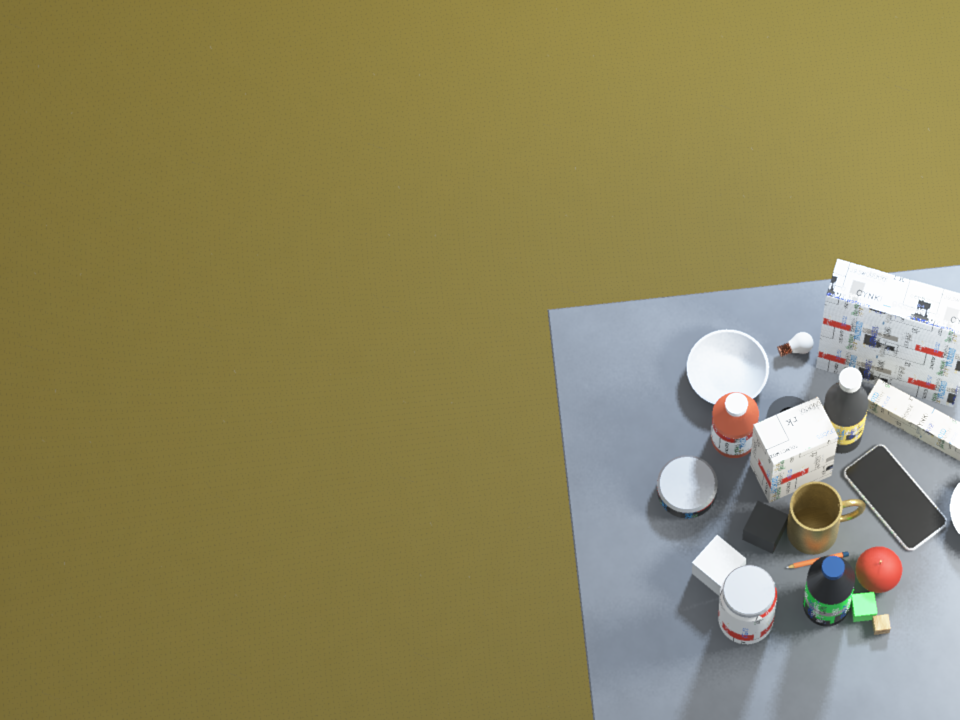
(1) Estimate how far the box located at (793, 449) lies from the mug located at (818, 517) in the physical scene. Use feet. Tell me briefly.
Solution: Roughly 0.6 feet.
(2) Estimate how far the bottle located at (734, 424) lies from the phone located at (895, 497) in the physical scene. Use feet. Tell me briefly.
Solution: Roughly 0.9 feet.
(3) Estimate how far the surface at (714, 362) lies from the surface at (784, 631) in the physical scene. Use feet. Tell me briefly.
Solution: Roughly 1.3 feet.
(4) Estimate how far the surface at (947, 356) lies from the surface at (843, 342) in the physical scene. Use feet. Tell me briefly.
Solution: Roughly 0.5 feet.
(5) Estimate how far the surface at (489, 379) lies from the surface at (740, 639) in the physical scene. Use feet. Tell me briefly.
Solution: Roughly 3.8 feet.
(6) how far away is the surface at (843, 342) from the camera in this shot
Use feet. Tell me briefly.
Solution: That's 14.5 feet.
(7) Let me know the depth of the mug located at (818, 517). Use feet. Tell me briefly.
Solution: Maybe 14.6 feet.
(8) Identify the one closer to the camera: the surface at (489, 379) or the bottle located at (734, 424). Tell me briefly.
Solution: That's the bottle located at (734, 424).
